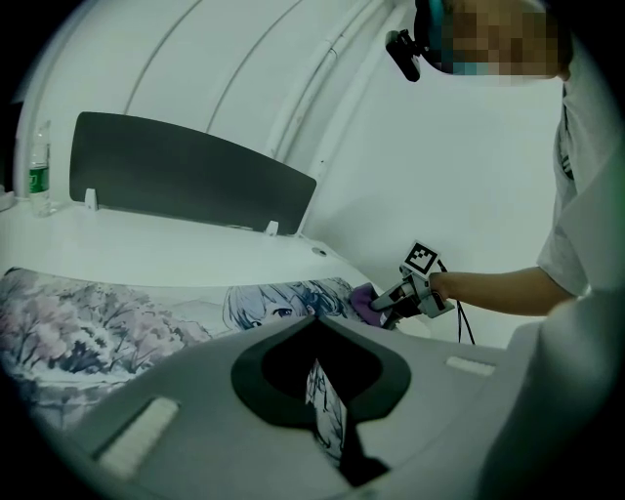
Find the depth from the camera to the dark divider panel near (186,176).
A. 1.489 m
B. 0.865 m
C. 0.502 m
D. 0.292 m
D
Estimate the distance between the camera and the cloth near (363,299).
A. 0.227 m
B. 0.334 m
B
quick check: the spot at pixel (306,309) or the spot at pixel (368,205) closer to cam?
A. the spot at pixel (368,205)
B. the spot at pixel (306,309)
B
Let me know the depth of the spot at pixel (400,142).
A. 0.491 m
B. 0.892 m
A
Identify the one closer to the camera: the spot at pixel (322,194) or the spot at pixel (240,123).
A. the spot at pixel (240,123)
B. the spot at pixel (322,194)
A
